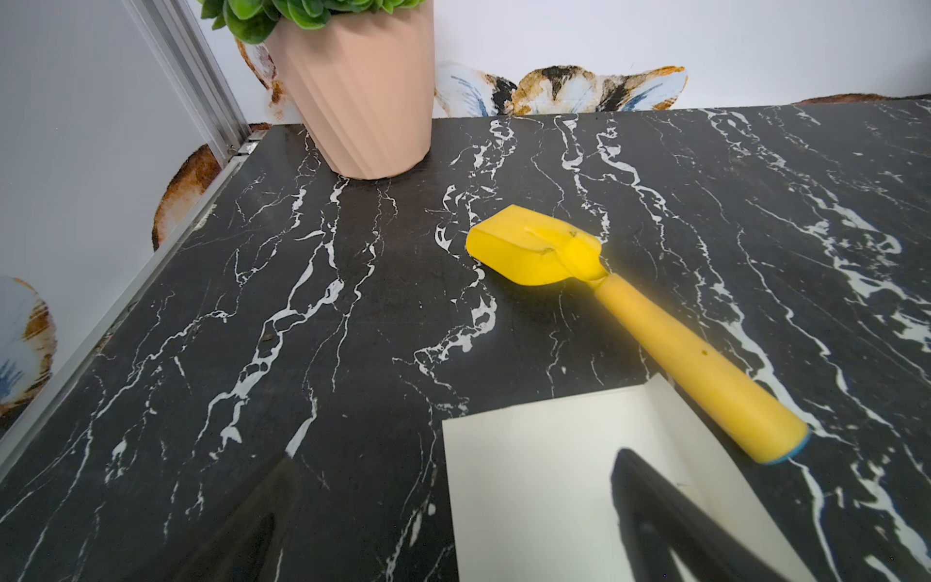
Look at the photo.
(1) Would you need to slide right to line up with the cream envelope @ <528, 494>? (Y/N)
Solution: Y
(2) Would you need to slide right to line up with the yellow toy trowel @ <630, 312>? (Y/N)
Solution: Y
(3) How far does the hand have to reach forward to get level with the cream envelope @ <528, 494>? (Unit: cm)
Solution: 2.8
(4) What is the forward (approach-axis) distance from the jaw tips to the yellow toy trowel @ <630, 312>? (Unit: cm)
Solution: 8.6
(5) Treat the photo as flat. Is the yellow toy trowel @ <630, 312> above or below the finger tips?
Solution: above
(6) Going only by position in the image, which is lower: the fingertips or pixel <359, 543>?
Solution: pixel <359, 543>
